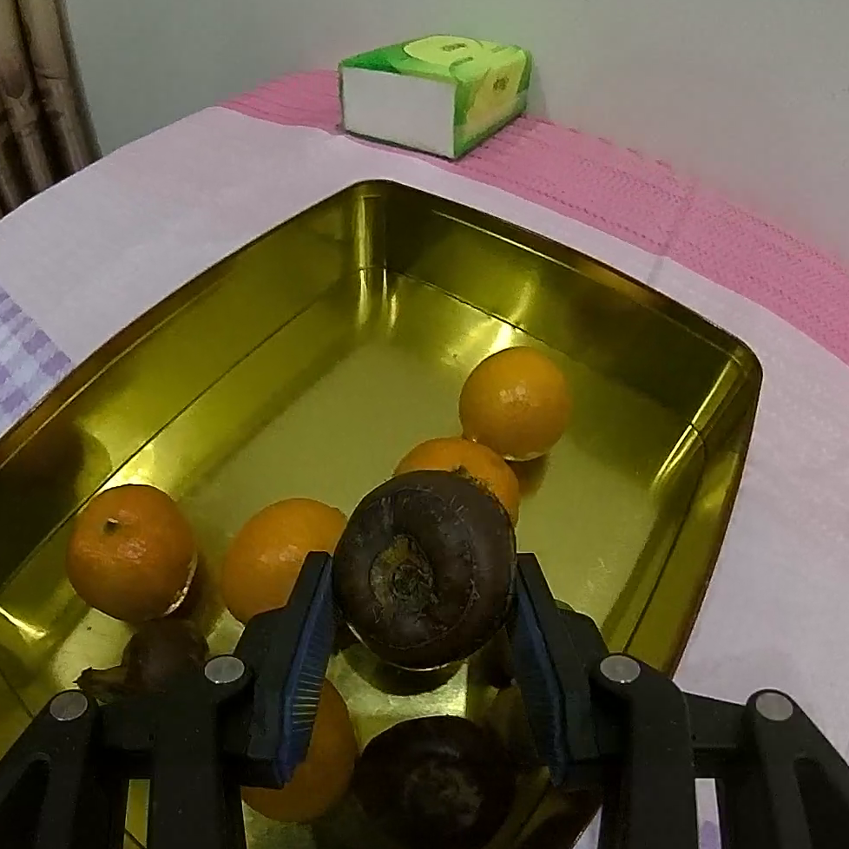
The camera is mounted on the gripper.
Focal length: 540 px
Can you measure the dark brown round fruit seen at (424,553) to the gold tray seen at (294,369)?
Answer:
approx 12.3 centimetres
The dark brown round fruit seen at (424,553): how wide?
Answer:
It's about 3.7 centimetres across.
